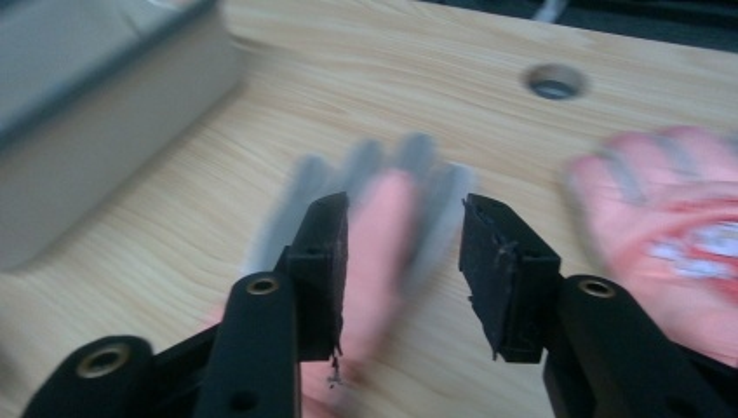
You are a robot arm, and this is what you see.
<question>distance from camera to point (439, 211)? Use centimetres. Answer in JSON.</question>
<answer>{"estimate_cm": 21.0}</answer>
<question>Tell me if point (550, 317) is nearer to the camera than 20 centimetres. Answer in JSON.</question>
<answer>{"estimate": true}</answer>
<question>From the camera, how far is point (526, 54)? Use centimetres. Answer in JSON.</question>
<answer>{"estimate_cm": 33.5}</answer>
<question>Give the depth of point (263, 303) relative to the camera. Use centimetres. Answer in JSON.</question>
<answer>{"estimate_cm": 6.6}</answer>
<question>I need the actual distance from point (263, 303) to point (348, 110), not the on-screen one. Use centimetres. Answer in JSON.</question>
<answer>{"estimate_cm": 27.1}</answer>
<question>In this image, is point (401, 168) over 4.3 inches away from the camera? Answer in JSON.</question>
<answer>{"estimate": true}</answer>
